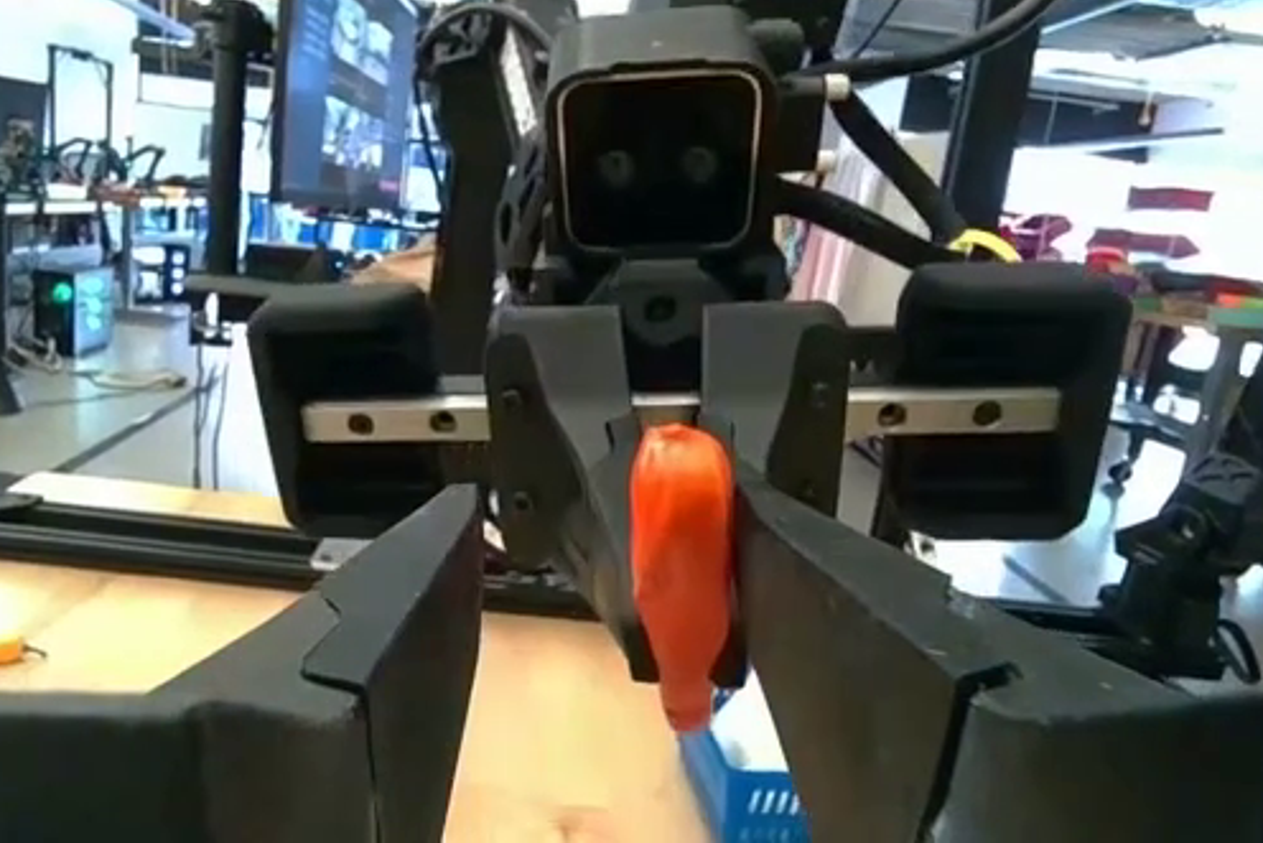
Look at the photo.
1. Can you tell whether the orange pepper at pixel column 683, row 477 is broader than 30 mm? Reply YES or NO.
NO
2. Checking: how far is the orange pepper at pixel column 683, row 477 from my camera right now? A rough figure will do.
~100 mm
